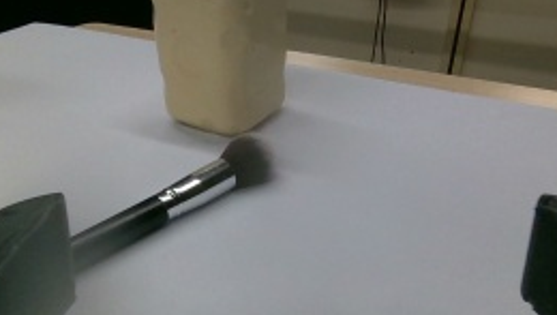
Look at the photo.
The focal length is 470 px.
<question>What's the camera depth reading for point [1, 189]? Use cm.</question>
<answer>It's 29.9 cm away.</answer>
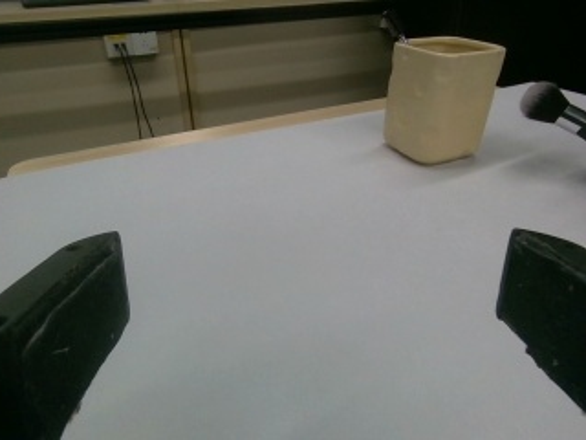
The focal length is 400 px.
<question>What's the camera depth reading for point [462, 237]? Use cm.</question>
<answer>It's 30.9 cm away.</answer>
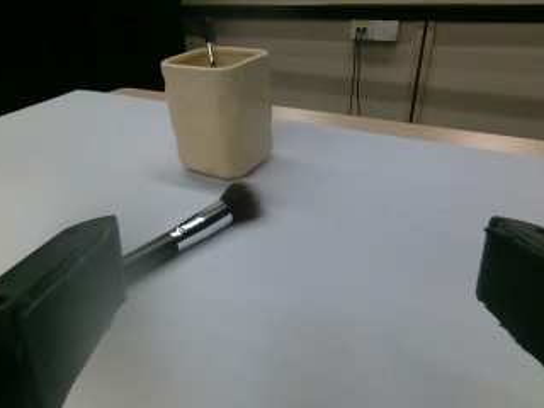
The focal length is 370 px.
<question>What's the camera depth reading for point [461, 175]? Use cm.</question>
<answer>It's 34.8 cm away.</answer>
